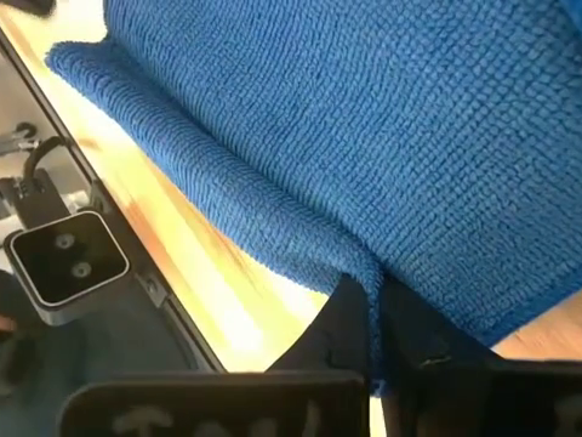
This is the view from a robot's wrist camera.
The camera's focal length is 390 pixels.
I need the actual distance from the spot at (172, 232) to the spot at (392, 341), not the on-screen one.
14.2 cm
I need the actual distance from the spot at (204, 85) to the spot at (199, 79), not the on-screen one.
0.3 cm
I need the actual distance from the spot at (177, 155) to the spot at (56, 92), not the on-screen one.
14.2 cm
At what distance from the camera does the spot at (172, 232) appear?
19.0 cm
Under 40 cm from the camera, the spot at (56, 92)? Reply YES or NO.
YES
